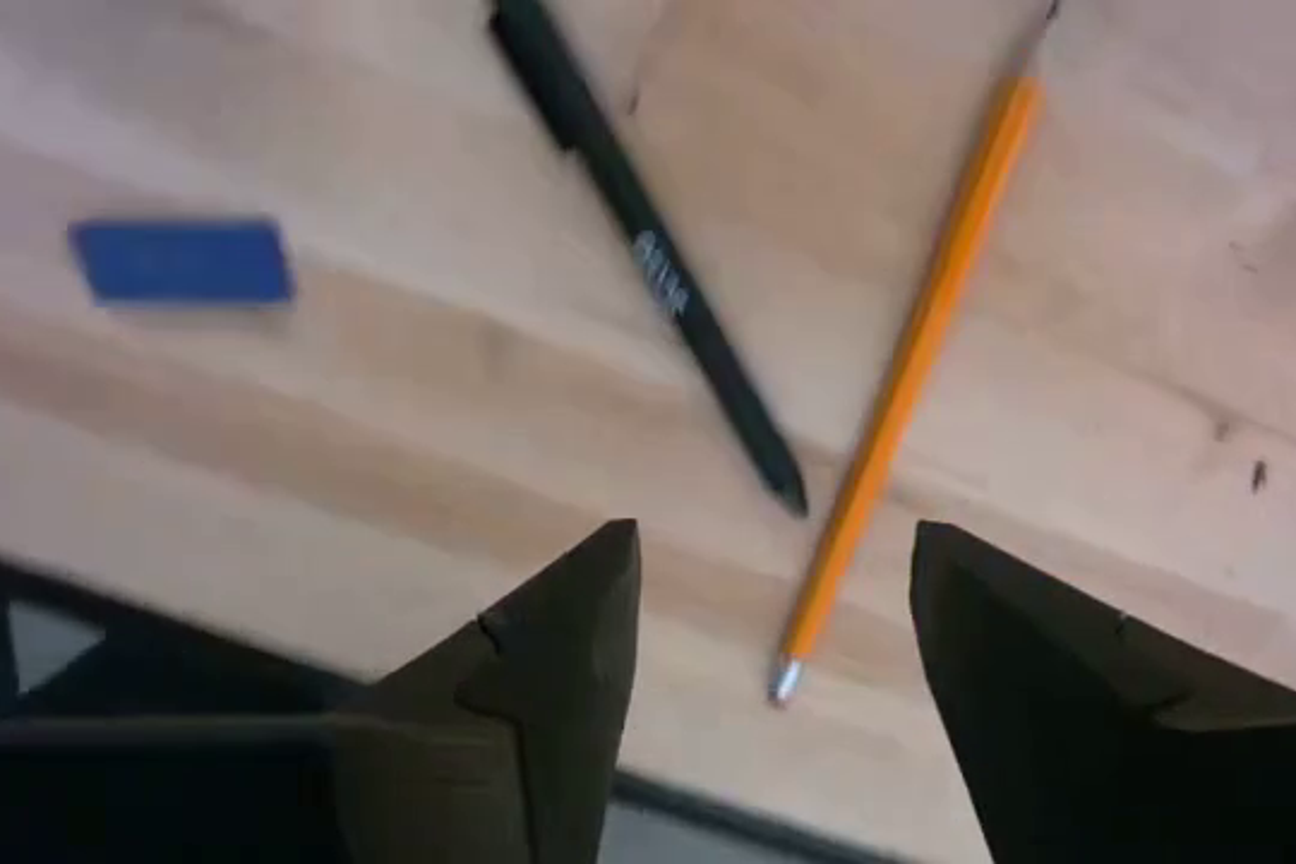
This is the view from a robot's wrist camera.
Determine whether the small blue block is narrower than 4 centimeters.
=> yes
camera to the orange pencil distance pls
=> 18.2 centimeters
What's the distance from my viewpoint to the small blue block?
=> 19.2 centimeters
